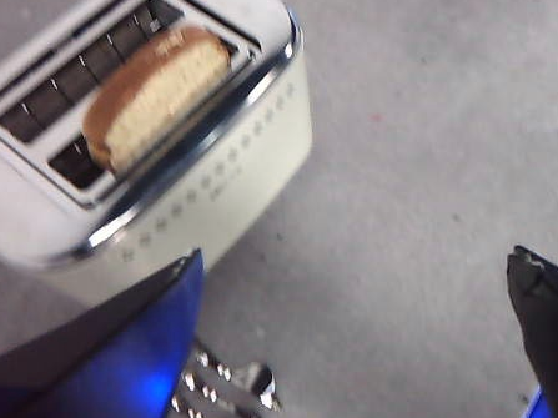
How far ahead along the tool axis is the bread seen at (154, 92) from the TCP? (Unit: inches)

around 8.1 in

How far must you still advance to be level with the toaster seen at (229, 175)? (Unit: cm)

around 26.7 cm

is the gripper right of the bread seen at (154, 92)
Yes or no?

yes

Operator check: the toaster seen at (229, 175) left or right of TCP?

left

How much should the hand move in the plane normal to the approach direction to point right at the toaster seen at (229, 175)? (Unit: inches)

3.7 in left, 3.5 in down

